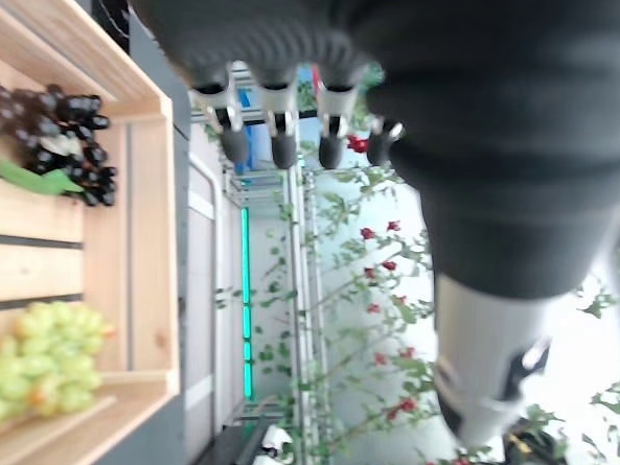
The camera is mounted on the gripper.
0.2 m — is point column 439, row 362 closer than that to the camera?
yes
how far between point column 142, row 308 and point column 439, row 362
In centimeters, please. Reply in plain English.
The vector from point column 142, row 308 to point column 439, row 362 has a length of 35.3 cm.
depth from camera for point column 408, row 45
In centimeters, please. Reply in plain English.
The camera is separated from point column 408, row 45 by 5.7 cm.
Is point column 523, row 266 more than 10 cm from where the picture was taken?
no
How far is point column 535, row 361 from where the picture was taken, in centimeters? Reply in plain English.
The depth of point column 535, row 361 is 6.8 cm.
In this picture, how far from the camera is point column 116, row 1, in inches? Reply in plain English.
From the lens, point column 116, row 1 is about 18.3 in away.
